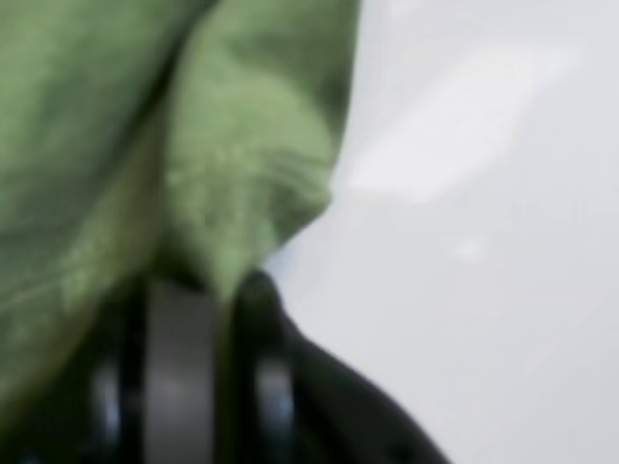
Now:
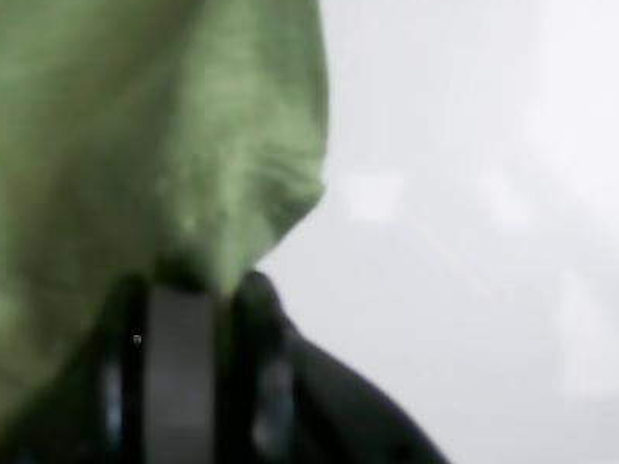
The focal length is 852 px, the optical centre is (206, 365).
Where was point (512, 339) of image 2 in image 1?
out of view
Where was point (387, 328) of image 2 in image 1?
out of view
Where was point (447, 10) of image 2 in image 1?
out of view
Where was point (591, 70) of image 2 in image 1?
out of view
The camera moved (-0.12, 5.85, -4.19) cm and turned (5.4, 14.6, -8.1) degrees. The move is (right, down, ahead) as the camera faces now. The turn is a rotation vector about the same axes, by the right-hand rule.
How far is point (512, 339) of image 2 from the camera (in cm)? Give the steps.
Match in image 1: out of view, so can't triangulate
Depth by eye: about 17.6 cm
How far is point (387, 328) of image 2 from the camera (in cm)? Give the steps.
Match in image 1: out of view, so can't triangulate
Depth by eye: about 17.3 cm
